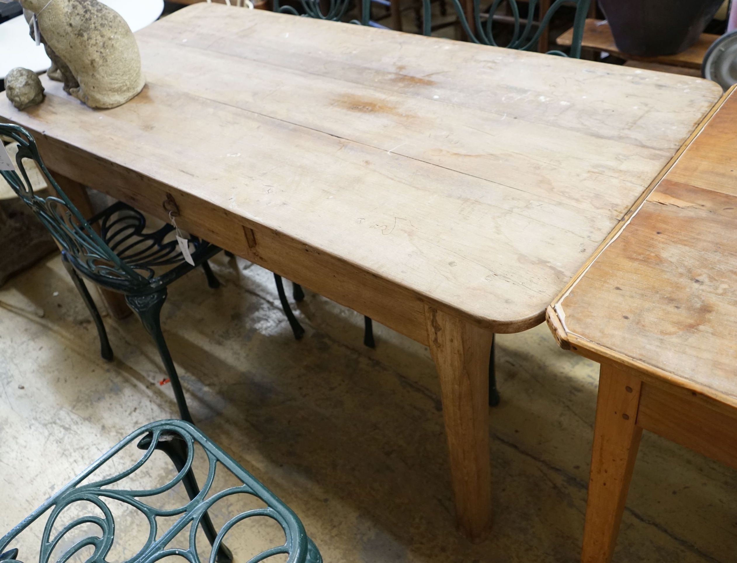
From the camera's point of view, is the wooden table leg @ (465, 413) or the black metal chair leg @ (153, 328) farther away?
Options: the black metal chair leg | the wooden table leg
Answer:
the black metal chair leg
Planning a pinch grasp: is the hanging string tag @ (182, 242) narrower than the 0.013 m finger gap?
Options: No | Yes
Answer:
No
